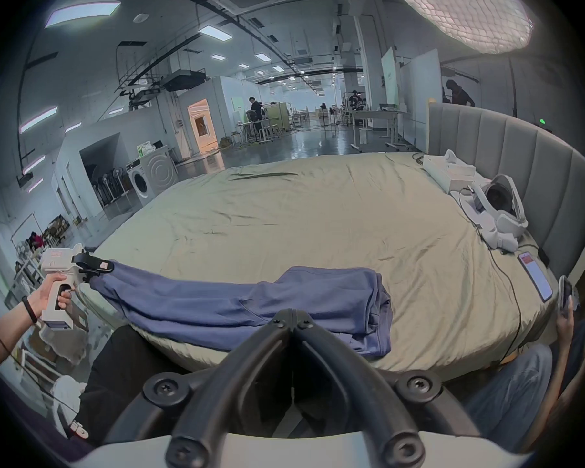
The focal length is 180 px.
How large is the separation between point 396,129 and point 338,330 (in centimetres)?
412.8

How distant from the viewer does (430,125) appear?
0.795 metres

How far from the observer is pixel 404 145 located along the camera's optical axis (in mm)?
2975

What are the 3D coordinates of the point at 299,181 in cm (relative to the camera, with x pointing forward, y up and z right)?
(76.3, 22.4, 3.0)

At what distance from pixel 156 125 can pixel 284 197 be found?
26.802 feet

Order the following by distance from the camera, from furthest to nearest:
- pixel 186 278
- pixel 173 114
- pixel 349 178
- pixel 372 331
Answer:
pixel 173 114, pixel 349 178, pixel 186 278, pixel 372 331

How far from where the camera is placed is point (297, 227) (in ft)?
1.618

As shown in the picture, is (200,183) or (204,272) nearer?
(204,272)

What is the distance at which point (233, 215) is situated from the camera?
0.609m

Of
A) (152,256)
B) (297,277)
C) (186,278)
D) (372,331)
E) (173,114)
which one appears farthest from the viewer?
(173,114)

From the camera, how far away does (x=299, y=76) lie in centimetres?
505.4

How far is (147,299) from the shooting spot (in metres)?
0.329

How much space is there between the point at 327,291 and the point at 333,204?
351mm

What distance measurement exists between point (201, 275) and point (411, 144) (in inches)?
167.05

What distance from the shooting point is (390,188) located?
59.9cm

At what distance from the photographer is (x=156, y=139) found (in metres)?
5.342

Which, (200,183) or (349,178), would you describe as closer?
(349,178)

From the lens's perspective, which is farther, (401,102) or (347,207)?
(401,102)

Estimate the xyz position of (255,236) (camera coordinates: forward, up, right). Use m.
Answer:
(0.488, -0.007, -0.100)

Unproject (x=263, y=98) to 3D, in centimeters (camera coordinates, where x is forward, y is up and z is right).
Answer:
(561.5, 506.8, -107.8)

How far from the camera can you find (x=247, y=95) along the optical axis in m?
5.679

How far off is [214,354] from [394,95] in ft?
14.669

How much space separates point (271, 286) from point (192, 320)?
16.9 centimetres
